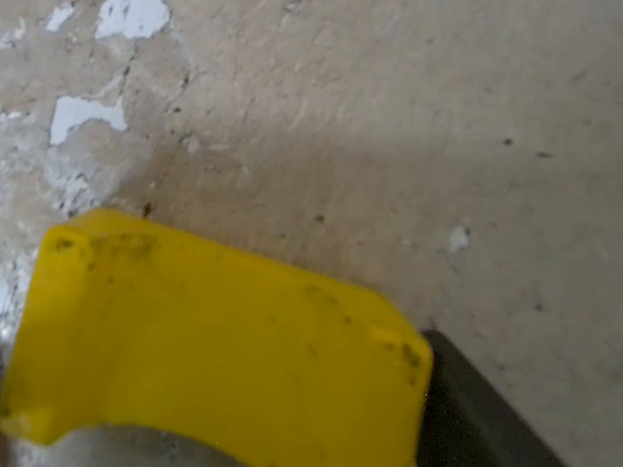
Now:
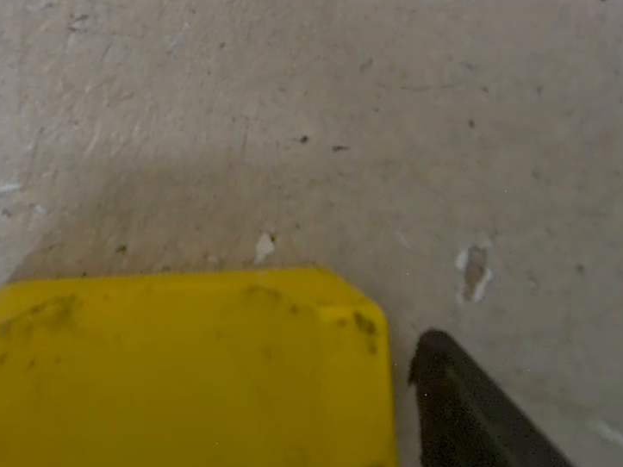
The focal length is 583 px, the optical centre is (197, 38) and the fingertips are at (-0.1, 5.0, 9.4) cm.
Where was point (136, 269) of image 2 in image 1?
[331, 240]
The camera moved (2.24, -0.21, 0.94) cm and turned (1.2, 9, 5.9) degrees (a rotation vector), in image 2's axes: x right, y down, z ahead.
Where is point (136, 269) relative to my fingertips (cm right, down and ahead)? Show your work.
Match in image 1: (331, 240)
Lens distortion: small
Without the rotation = (331, 240) rotated by (-1.2, -9, -5.9) degrees = (258, 238)
Disparity in x = 258 − 136 = 122 px
Pixels from centre = 258 − 197 = 61 px
Depth = (focal length × move right − pixels from centre × move ahead) / disparity = (583 × 2.24 − 61 × 0.94) / 122 = (1305.92 − 57.34) / 122 = 1248.58 / 122 = 10.2 cm
Right of the camera ≈ -1.1 cm
Down from the camera ≈ 3.8 cm
From the fingertips = (right, down, depth) − fingertips = (-1.1, 3.8, 10.2) − (-0.1, 5.0, 9.4) = (-1.0, -1.2, 0.8) cm
Between the fingers? maybe
